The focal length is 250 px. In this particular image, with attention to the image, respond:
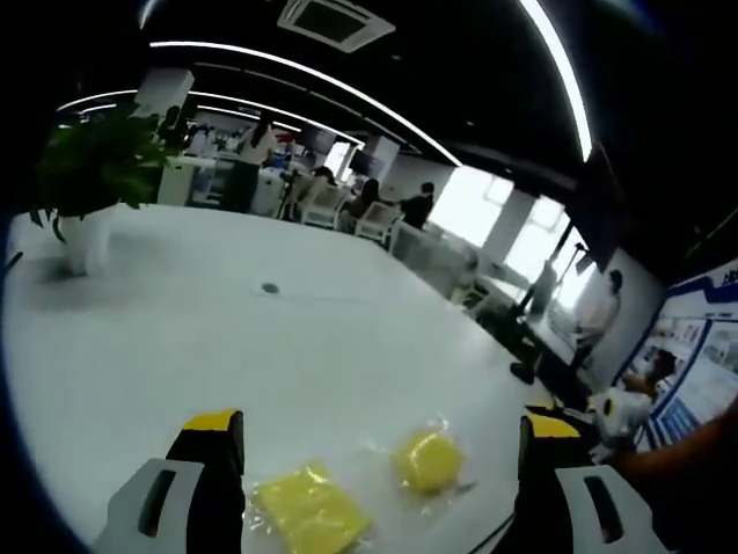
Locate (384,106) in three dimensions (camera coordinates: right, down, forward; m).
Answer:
(0.205, -2.912, 3.412)

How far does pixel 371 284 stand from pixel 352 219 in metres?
2.60

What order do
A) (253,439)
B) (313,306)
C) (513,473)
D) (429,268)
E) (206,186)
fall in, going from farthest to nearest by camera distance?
(206,186) → (429,268) → (313,306) → (513,473) → (253,439)

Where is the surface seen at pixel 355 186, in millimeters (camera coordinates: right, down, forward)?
(-226, -1421, 3646)

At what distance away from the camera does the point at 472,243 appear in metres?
4.74

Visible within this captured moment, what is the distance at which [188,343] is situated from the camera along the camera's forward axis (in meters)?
0.27

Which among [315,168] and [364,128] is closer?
[315,168]

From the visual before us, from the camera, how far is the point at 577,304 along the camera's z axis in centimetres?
301.0

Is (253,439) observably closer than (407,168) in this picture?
Yes

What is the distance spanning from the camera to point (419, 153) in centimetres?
568.1

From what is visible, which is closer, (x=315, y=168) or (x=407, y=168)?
(x=315, y=168)

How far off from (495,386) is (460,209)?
16.749 feet

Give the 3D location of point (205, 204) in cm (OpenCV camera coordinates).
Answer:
(-199.7, -93.3, 242.6)

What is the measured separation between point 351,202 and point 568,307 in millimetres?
3922

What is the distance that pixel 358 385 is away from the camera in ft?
1.15

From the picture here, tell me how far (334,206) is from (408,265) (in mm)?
1916

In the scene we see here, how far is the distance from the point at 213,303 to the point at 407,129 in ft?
18.21

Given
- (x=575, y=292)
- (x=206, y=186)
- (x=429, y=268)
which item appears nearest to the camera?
(x=429, y=268)

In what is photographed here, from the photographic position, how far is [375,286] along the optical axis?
2.448ft

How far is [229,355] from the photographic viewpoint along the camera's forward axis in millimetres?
294

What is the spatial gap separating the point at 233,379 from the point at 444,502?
1.022 feet

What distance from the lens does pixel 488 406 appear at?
40.9 centimetres

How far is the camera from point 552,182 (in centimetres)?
295.0
